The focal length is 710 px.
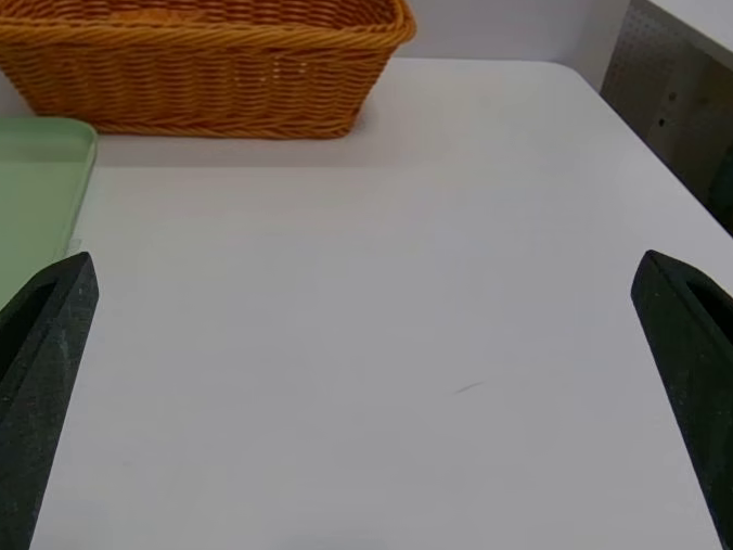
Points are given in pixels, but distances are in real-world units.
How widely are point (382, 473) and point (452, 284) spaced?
0.14 m

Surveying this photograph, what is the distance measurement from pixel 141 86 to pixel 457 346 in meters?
0.27

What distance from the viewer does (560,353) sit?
0.36 m

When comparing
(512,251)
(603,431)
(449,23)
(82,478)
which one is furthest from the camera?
(449,23)

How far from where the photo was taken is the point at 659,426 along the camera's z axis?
12.79 inches

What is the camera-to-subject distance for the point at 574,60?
691 millimetres

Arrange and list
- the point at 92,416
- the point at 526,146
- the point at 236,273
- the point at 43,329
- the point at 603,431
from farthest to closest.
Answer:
the point at 526,146 > the point at 236,273 > the point at 603,431 > the point at 92,416 > the point at 43,329

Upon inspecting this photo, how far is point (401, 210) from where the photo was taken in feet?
1.47

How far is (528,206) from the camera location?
46.8cm

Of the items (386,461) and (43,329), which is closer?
(43,329)

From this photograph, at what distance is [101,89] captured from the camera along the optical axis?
456mm

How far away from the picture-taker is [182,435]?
288 mm

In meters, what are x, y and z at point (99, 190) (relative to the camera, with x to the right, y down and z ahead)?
(-0.167, -0.053, 0.428)

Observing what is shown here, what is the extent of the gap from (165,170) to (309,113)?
0.353ft

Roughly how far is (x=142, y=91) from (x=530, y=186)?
26.8cm

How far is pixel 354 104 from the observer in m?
0.49

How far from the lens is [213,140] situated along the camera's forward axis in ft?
1.62

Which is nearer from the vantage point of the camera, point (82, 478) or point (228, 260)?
point (82, 478)

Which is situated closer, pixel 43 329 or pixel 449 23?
pixel 43 329

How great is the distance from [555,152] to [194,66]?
265mm

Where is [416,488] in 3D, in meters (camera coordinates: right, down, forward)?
(0.020, 0.086, 0.282)

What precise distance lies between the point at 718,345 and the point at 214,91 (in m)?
0.42

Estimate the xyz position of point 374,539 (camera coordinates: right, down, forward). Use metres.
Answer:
(0.003, 0.099, 0.260)
